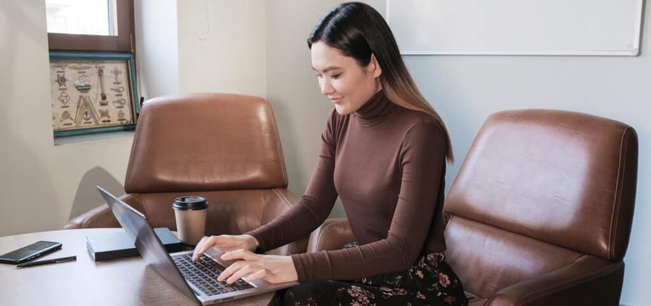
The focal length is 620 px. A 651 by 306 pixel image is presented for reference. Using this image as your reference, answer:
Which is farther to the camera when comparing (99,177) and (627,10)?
(99,177)

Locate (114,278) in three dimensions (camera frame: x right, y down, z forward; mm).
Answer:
(-442, 264, 1293)

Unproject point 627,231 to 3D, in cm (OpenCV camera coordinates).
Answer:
(74, 19, 150)

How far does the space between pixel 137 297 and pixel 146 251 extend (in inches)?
5.9

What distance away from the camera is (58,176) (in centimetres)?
249

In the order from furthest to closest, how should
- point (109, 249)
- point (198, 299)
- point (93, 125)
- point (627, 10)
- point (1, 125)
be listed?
point (93, 125) > point (1, 125) > point (627, 10) > point (109, 249) > point (198, 299)

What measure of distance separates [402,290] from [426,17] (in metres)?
1.32

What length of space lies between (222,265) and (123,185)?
161 cm

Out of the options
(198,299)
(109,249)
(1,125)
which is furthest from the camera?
(1,125)

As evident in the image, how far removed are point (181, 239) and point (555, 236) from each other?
3.17 feet

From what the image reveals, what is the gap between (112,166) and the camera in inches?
107

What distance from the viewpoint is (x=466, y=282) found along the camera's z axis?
5.80 feet

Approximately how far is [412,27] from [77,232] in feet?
4.82

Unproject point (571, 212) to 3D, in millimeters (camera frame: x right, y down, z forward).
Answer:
(620, 151, 1557)

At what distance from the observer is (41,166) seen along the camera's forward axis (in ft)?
7.94

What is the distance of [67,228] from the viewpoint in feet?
6.12

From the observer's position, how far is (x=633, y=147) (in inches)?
60.0

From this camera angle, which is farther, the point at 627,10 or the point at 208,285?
the point at 627,10

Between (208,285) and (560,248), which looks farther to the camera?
(560,248)

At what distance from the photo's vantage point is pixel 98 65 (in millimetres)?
2838

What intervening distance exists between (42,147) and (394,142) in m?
1.56

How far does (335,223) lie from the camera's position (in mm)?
1879

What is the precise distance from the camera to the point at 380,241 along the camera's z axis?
138cm
